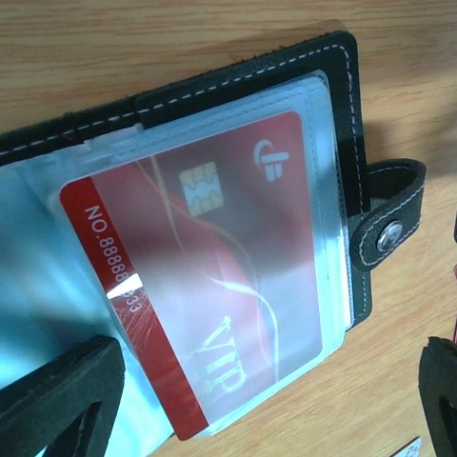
Looking at the picture, what's the actual width of the red VIP card @ (193, 232)? Tell me briefly.
=> I'd say 5.3 centimetres.
